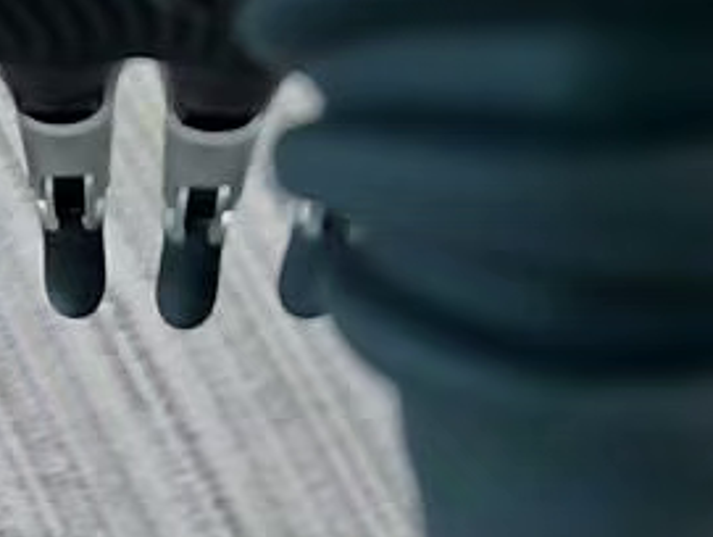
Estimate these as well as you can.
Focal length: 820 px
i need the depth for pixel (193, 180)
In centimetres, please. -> 14.4 cm
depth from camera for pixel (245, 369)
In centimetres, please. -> 56.7 cm
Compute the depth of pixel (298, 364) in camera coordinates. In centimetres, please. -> 57.9 cm
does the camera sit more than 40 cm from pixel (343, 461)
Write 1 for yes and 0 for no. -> 1
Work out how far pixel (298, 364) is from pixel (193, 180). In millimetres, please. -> 443 mm
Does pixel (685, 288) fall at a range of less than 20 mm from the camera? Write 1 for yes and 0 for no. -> 0
